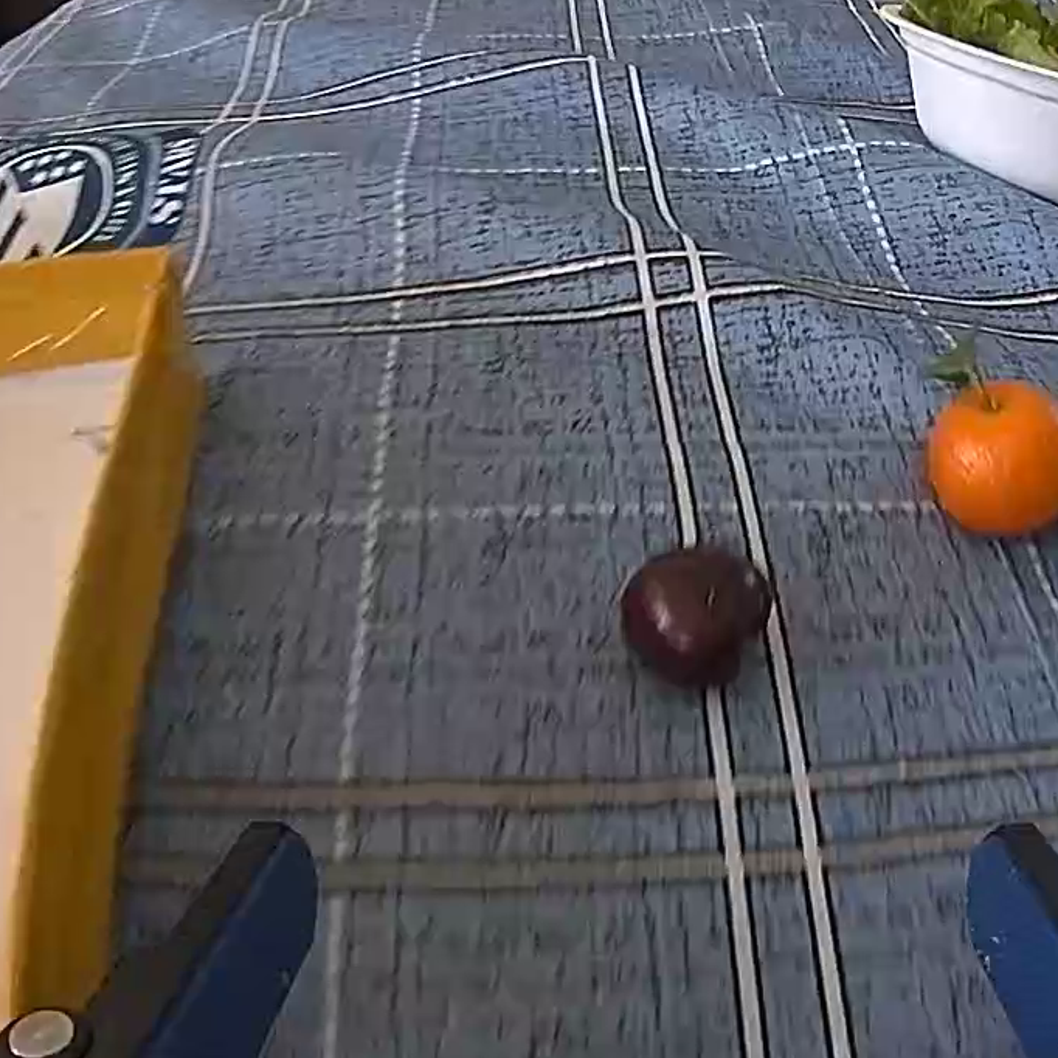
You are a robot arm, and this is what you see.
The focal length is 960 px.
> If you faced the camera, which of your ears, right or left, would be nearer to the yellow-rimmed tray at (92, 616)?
right
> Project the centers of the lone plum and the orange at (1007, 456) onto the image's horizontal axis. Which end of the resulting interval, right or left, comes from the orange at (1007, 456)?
right
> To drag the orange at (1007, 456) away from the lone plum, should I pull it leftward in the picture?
no
